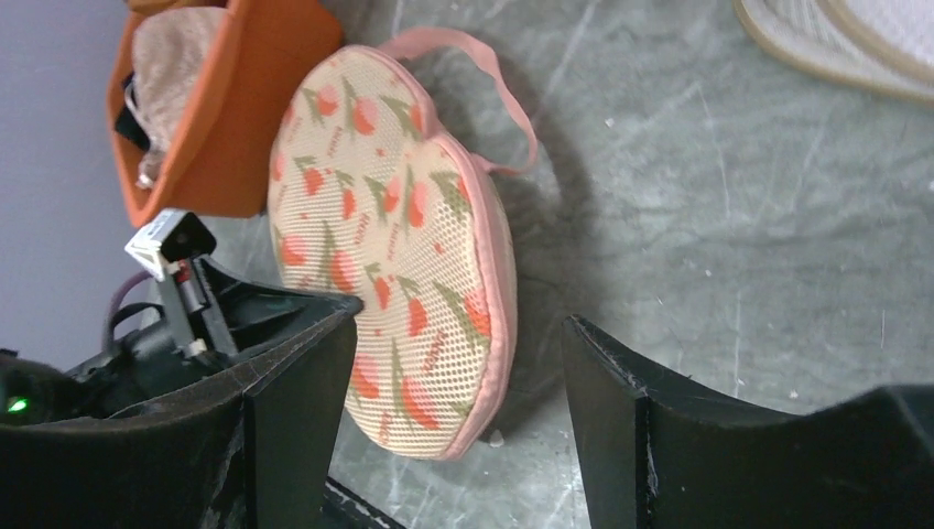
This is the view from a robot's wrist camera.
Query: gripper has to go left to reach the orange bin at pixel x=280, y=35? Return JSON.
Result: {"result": true}
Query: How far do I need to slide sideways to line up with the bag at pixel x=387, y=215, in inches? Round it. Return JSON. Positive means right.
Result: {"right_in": -2}
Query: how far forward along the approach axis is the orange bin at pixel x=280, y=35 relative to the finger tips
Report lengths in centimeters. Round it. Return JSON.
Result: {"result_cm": 32}
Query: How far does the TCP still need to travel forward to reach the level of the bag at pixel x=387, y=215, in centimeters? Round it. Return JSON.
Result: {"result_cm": 12}
